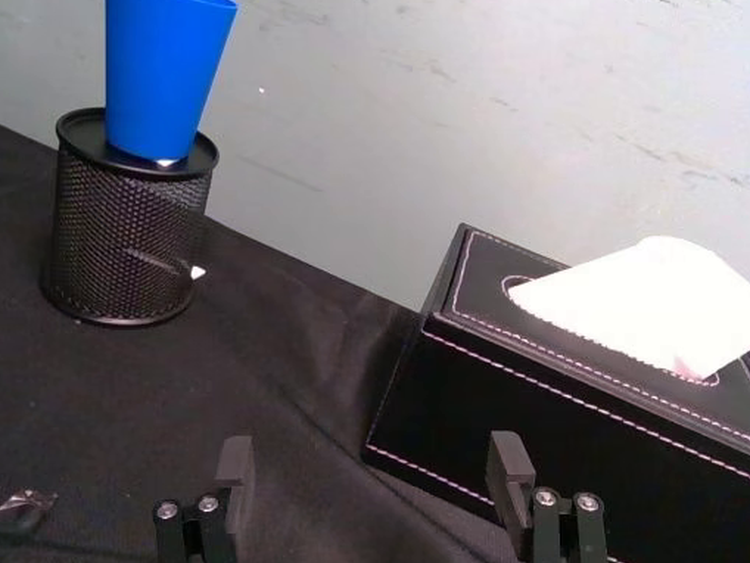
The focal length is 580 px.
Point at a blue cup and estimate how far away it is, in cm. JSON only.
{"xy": [168, 25], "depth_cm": 26.0}
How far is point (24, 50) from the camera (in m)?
0.796
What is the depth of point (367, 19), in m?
0.626
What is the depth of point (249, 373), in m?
0.324
